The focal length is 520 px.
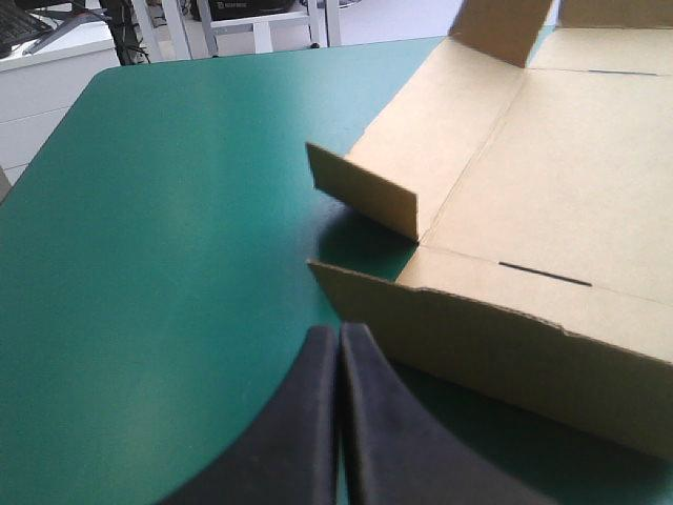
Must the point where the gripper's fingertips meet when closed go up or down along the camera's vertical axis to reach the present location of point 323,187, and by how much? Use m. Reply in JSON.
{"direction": "up", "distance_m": 0.064}

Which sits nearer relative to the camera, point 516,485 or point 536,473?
point 516,485

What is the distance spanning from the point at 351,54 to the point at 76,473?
1.923 ft

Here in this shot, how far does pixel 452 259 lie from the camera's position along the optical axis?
1.264ft

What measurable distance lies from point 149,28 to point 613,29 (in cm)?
105.8

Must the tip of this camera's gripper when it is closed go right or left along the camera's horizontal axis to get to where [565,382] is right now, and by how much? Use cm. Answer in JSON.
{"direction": "right", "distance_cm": 10.8}

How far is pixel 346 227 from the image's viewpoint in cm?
42.5

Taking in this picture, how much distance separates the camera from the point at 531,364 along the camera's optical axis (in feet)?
0.819

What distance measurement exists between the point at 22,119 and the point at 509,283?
1.760 metres

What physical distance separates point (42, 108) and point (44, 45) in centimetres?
19.3

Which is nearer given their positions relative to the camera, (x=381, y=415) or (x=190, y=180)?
(x=381, y=415)

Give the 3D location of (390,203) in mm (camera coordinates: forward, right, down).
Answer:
(370, 42, -16)

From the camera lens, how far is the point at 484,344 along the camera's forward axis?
25.5 cm

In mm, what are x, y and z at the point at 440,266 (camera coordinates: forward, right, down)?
(381, 79, 29)

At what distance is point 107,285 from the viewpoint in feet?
1.298

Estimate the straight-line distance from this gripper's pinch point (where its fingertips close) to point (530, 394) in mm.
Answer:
191

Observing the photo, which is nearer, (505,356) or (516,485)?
(516,485)

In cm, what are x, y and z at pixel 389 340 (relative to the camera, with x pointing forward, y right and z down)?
(30.1, 3.3, 6.6)

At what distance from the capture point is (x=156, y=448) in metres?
0.291

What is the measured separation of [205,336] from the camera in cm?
34.9

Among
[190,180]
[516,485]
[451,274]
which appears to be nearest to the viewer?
[516,485]

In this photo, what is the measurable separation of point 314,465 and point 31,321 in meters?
0.374

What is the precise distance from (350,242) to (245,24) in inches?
59.06

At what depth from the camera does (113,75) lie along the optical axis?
2.357ft

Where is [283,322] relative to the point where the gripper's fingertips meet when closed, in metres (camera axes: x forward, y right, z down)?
(0.233, -0.035, 0.034)

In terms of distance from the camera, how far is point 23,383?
1.090ft

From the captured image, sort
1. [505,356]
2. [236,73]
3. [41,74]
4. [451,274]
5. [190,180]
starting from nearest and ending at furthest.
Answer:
[505,356] → [451,274] → [190,180] → [236,73] → [41,74]
